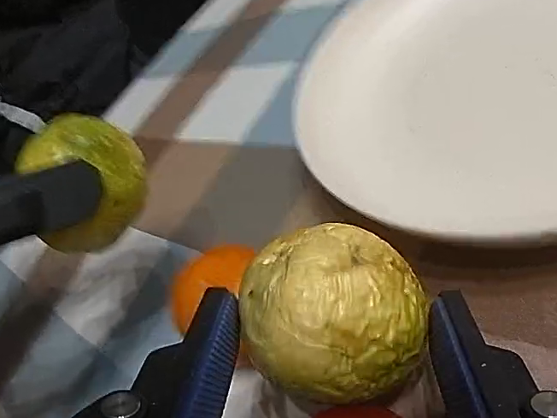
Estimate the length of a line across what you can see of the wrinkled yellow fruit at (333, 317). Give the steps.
Actual span ≈ 4.1 cm
Endpoints: (333, 223), (333, 403)
Span in pixels = 403 − 223 = 180 px
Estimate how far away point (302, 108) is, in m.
0.217
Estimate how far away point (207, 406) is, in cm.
9.0
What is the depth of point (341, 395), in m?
0.110
